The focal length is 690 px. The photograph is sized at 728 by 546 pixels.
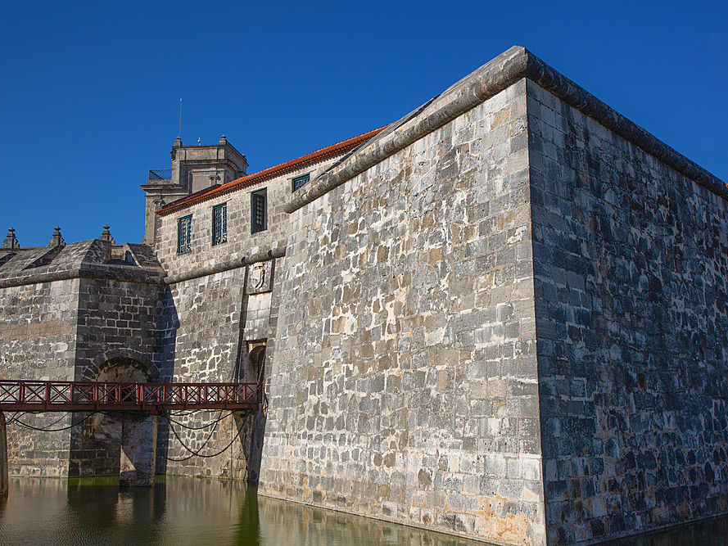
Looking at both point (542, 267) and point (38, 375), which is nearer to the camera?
point (542, 267)

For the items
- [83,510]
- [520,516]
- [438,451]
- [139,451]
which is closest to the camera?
[520,516]

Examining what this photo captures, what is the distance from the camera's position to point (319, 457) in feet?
38.4

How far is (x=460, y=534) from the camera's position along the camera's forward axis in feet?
27.4

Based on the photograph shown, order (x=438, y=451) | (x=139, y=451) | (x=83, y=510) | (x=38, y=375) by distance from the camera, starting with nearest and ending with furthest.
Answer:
(x=438, y=451)
(x=83, y=510)
(x=139, y=451)
(x=38, y=375)

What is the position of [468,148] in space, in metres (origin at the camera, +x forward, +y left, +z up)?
(9.40, -1.41, 1.69)

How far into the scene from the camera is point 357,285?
1142 cm

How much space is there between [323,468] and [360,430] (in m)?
1.28

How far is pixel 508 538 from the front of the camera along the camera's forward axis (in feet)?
25.3

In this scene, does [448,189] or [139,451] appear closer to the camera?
[448,189]

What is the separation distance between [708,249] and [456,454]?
6.24m

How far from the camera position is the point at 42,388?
58.9ft

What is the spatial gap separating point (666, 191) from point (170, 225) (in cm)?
1447

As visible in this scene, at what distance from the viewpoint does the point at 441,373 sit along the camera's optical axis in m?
9.18

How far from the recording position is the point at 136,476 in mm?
15200

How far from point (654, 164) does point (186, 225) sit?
1366cm

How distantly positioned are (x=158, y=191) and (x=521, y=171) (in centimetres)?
2503

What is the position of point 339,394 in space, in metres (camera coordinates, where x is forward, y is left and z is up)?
(11.45, 0.41, -2.01)

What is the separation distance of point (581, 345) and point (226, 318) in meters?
11.4

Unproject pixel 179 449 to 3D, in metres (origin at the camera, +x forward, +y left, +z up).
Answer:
(18.01, 4.79, -4.59)

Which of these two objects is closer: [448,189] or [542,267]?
[542,267]

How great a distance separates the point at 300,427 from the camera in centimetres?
1248

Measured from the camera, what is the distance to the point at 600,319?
8.85 m
